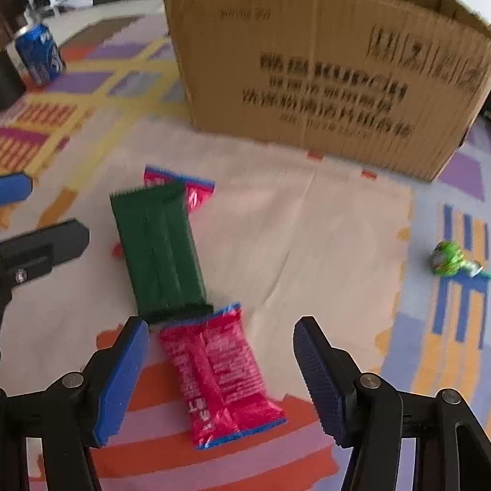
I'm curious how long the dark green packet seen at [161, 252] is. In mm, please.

85 mm

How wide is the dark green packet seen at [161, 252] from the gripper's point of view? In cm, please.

4.6 cm

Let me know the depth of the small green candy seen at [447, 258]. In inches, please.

6.4 in

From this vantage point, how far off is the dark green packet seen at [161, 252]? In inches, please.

7.2 in

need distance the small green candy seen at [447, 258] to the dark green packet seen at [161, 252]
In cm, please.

19.5 cm

